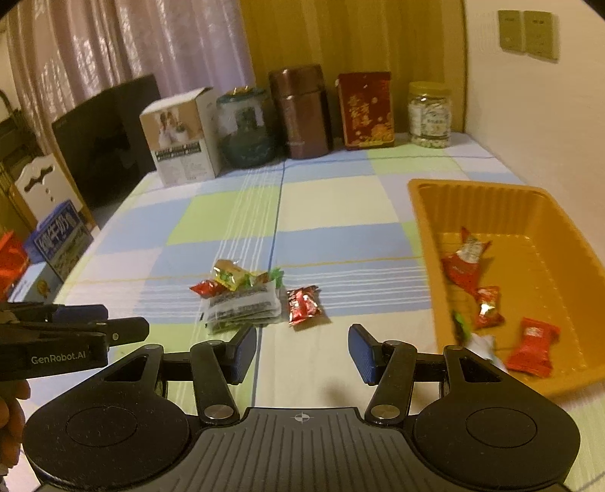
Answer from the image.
From the camera's point of view, is the spot at pixel (x=222, y=324) or the spot at pixel (x=108, y=68) farther away? the spot at pixel (x=108, y=68)
The spot at pixel (x=353, y=258) — depth? 32.7 centimeters
Tell me the distance between the camera and the spot at pixel (x=367, y=173). 48.6 centimeters
Tell me the distance between the camera and the spot at pixel (x=169, y=255). 38.6 centimeters
Nearer to camera: the spot at pixel (x=347, y=377), or the spot at pixel (x=375, y=63)? the spot at pixel (x=347, y=377)
How far apart, point to point, are the spot at pixel (x=353, y=258) and the spot at pixel (x=222, y=324)? 16.3 centimeters
distance from the spot at pixel (x=169, y=255) to the spot at pixel (x=347, y=377)? 30.4 centimeters
